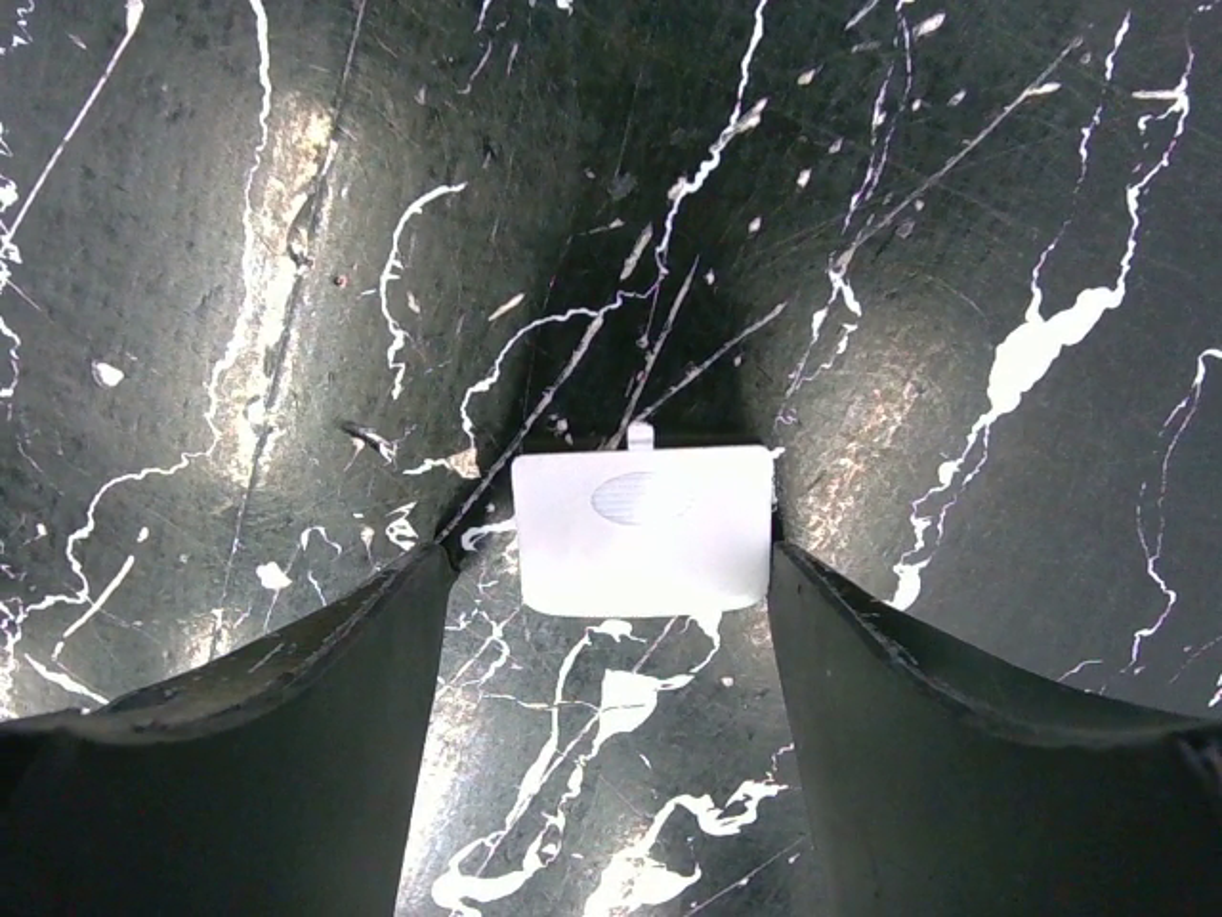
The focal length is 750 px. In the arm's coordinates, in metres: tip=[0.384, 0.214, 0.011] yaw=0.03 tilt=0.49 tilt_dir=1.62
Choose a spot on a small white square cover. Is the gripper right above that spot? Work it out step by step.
Small white square cover: pixel (638, 533)
Where the gripper would land: (609, 564)
Error right in the image ≈ 0.006 m
Error up in the image ≈ 0.008 m
Image right, in the arm's axes = (cos(yaw), sin(yaw)) = (cos(0.03), sin(0.03)) = (1.000, 0.030)
Image up, in the arm's axes = (-sin(yaw), cos(yaw)) = (-0.030, 1.000)
Move = error right × image right + error up × image up = 0.006 × (1.000, 0.030) + 0.008 × (-0.030, 1.000) = (0.006, 0.008) m
Goal = tip + move = (0.384, 0.214) + (0.006, 0.008) = (0.390, 0.222) m
Distance to move = √(0.006² + 0.008²) = 0.010 m
Lined up (within 0.02 m)? 0.010 < 0.02, so yes
